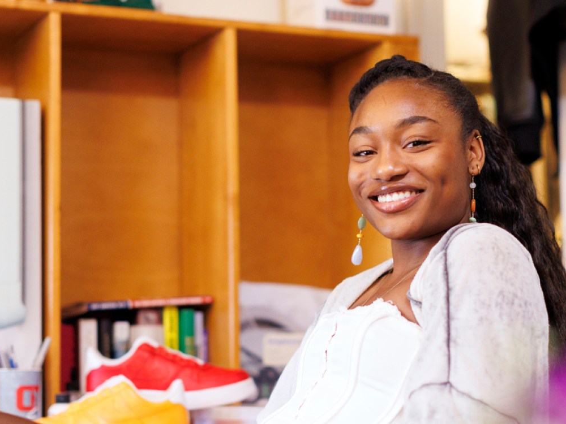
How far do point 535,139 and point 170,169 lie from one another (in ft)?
3.25

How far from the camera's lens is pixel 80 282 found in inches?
80.2

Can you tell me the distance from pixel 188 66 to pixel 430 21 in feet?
2.41

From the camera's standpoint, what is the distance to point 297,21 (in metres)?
2.09

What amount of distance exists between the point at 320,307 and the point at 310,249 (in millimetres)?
973

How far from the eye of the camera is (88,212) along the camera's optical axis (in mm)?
2054

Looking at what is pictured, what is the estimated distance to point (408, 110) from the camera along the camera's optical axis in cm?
98

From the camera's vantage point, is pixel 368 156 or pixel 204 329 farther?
pixel 204 329

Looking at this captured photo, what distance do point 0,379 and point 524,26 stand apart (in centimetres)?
148

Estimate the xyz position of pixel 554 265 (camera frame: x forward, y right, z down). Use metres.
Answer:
(0.99, 0.35, 0.07)

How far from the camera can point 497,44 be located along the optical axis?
204 centimetres

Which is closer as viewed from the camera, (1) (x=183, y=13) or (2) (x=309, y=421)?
(2) (x=309, y=421)

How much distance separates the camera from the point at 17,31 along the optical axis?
6.28ft

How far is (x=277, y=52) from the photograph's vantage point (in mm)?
2139

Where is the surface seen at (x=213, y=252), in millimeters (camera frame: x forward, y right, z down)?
(1943, -179, 104)

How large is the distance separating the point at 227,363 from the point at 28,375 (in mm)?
481

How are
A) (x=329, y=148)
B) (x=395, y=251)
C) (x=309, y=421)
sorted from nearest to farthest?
1. (x=309, y=421)
2. (x=395, y=251)
3. (x=329, y=148)

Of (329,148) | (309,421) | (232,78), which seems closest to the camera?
(309,421)

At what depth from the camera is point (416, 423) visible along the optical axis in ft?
2.40

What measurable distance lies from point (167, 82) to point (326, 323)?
1305mm

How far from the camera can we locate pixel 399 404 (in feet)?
2.81

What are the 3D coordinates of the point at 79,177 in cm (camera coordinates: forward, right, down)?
(205, -55, -9)
